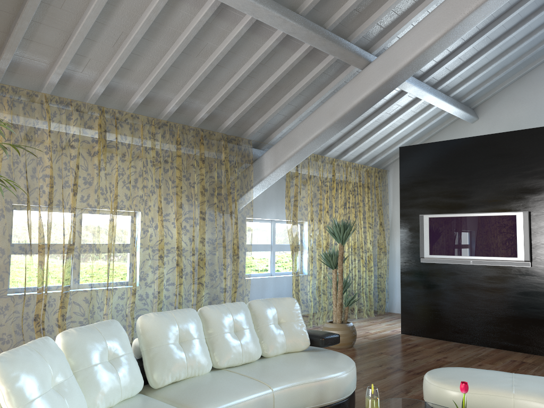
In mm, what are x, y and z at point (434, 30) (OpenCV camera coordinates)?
(1629, -1736, 4714)

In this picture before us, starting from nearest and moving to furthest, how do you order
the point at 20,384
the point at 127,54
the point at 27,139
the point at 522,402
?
the point at 20,384
the point at 522,402
the point at 127,54
the point at 27,139

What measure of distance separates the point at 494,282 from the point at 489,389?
3072mm

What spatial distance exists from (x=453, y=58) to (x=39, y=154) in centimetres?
785

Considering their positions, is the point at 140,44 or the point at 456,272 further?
the point at 456,272

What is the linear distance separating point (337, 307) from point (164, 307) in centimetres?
494

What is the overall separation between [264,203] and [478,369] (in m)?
4.62

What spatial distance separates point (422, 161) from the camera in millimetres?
6428

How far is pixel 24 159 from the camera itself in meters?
9.33

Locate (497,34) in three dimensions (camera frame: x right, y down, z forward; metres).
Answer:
(2.89, -2.17, 6.03)

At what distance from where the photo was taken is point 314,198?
13607 millimetres

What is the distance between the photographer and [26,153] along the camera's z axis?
938cm

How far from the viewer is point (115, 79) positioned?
15.1 feet

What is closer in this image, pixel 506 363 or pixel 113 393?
pixel 113 393

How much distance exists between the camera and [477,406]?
2.92m

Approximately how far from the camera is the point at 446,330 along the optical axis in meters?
6.05

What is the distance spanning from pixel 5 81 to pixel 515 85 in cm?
688

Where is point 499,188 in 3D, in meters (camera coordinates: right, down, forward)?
(2.76, -0.18, 5.72)

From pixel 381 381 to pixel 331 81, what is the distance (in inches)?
137

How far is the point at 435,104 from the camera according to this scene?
664 centimetres

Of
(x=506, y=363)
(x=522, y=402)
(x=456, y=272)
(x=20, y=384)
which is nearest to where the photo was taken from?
(x=20, y=384)

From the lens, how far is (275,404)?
112 inches

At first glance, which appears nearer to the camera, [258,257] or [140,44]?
[140,44]
